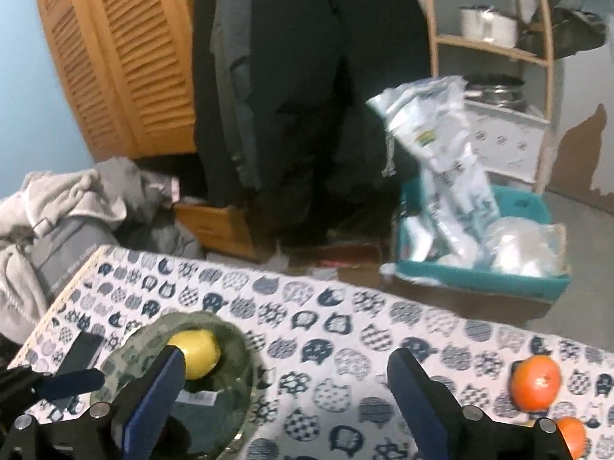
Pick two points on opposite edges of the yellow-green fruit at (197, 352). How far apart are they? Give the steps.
True size ≈ 6.1 cm
Edges: (185, 330), (208, 372)
Size in pixels = √((208 - 185)² + (372 - 330)²) = 48 px
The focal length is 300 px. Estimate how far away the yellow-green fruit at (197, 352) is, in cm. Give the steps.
Distance = focal length · true size / size in pixels = 300 · 6.1 / 48 = 38.1 cm
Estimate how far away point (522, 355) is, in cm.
27.7
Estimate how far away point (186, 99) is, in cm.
64.5
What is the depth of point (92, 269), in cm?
57.1
